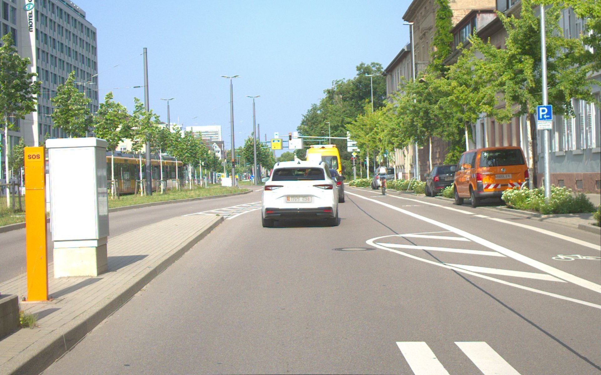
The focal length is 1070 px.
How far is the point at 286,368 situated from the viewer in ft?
27.6

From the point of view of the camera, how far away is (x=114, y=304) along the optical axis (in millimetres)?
11275

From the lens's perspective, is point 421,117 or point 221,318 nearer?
point 221,318

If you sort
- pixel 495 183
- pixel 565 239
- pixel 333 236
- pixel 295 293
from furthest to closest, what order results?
pixel 495 183
pixel 333 236
pixel 565 239
pixel 295 293

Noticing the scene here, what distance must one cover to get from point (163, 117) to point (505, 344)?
58185 millimetres

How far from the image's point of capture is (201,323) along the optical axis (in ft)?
34.8

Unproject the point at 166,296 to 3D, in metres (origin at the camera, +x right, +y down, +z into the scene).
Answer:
(-1.58, 1.34, 12.87)

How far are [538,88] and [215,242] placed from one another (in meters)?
13.1

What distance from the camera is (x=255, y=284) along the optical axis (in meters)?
14.2

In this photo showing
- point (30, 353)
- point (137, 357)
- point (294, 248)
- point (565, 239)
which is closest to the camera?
point (30, 353)

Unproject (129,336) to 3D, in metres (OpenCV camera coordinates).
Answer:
(-1.56, 1.40, 9.87)

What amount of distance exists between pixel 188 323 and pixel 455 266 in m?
6.43

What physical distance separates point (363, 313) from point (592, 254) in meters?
7.90

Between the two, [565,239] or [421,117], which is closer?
[565,239]

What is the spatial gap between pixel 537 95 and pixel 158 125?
38230 mm

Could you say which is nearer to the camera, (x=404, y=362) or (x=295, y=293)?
(x=404, y=362)

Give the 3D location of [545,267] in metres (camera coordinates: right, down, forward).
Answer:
(3.70, 1.25, 16.08)

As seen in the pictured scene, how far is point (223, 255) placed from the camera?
61.1 feet

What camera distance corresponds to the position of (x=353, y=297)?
41.6ft

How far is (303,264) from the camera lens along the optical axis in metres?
16.9

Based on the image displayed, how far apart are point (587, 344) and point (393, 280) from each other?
206 inches

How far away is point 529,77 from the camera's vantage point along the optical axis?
31.4 m

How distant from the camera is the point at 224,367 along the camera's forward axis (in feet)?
27.4
